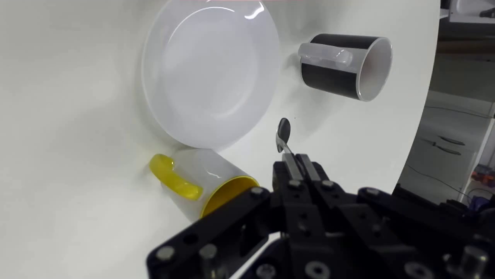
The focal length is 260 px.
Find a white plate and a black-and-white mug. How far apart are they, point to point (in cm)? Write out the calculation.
White plate: pixel (210, 61), depth ≈ 30.9 cm
Black-and-white mug: pixel (332, 80), depth ≈ 37.7 cm
Difference in the image plane ≈ 16.5 cm
Depth difference = 37.7 - 30.9 = 6.8 cm
Distance = √(difference in the image plane² + depth difference²) = √(16.5² + 6.8²) = 17.8 cm
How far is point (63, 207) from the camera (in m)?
0.267
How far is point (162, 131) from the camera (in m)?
0.305
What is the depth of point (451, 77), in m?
2.067
